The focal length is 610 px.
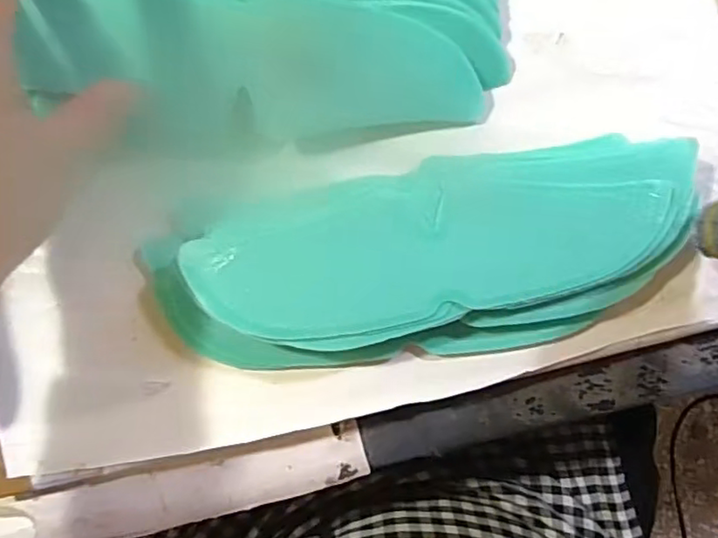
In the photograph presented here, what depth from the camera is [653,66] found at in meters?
0.335

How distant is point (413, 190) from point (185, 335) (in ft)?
0.469

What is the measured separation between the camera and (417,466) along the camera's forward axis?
1.456ft

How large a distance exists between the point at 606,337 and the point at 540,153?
0.108 m

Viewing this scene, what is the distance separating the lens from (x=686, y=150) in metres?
0.302

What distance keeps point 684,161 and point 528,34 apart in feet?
0.356

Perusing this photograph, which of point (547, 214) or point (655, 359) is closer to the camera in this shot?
point (547, 214)

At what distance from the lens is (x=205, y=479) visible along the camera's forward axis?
0.351m

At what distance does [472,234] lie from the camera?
30.5 centimetres

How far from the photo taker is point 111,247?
34.4 centimetres

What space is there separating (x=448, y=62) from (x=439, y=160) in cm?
5.0

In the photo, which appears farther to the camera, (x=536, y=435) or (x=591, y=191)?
(x=536, y=435)

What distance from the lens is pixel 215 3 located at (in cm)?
31.5

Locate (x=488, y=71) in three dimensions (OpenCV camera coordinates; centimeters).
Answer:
(7.0, -10.4, 33.2)

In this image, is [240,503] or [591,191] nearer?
[591,191]

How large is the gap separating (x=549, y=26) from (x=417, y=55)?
7.8 centimetres

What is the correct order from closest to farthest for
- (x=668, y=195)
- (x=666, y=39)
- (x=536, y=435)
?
1. (x=668, y=195)
2. (x=666, y=39)
3. (x=536, y=435)

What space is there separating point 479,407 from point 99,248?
0.734 feet

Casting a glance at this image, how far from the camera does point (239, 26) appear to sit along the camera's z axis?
1.041ft

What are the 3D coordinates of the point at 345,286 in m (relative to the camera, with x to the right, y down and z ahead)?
(-0.005, 0.010, 0.313)

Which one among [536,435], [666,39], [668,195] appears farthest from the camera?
[536,435]

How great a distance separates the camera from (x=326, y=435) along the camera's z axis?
35.0 centimetres

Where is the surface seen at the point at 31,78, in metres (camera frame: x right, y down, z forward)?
(-0.154, -0.089, 0.329)
